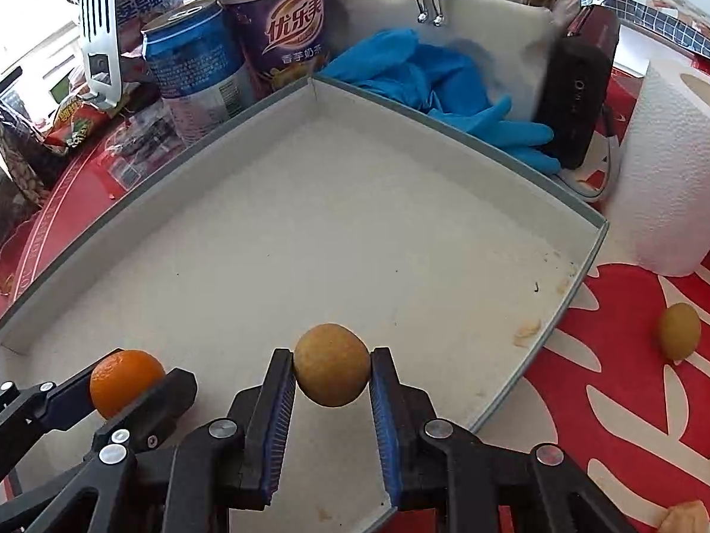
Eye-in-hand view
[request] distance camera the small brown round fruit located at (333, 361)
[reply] Its depth is about 10.6 cm.
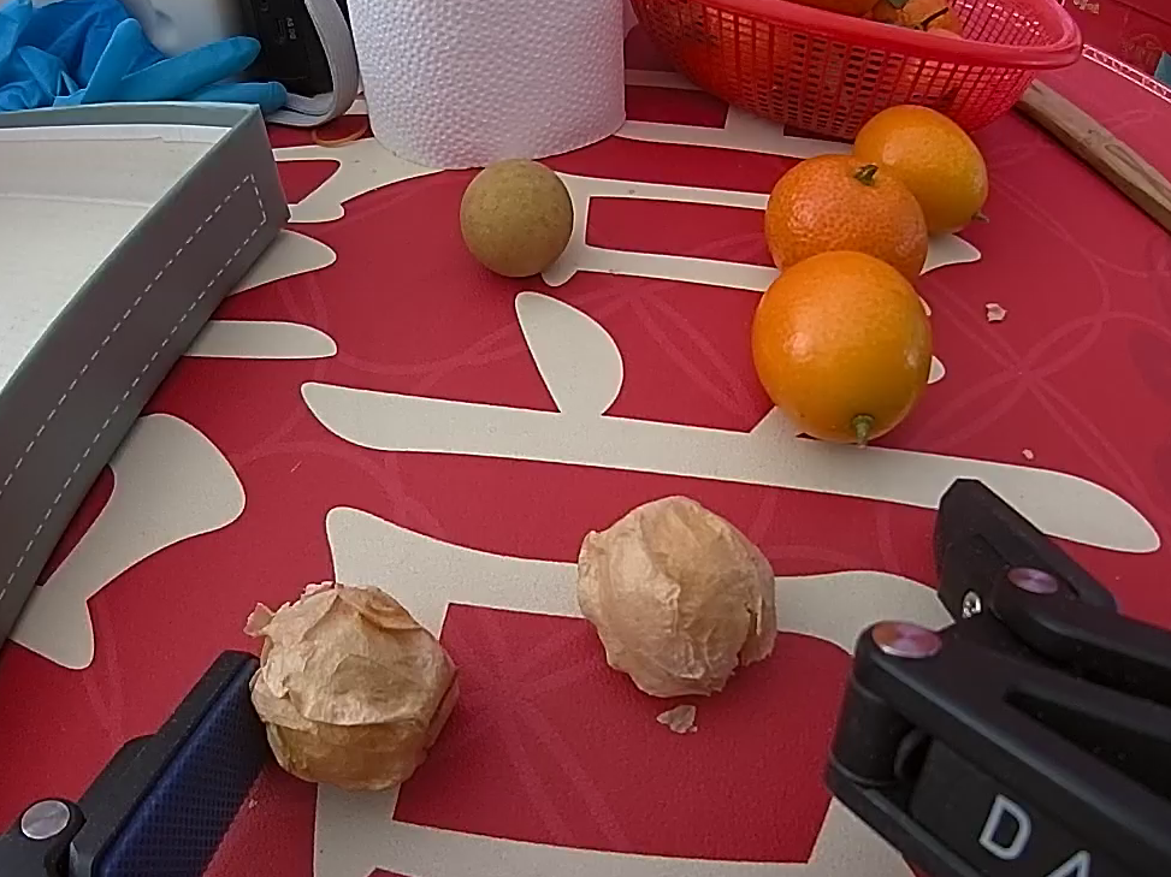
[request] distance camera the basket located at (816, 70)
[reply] Its depth is about 17.6 cm.
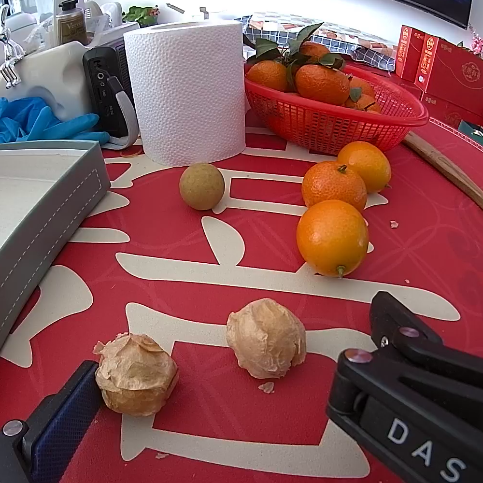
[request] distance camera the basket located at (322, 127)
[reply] Its depth is about 17.6 cm.
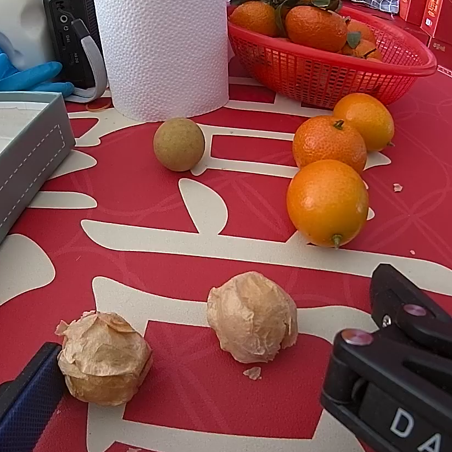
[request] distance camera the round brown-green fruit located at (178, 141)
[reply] Its depth is about 15.2 cm.
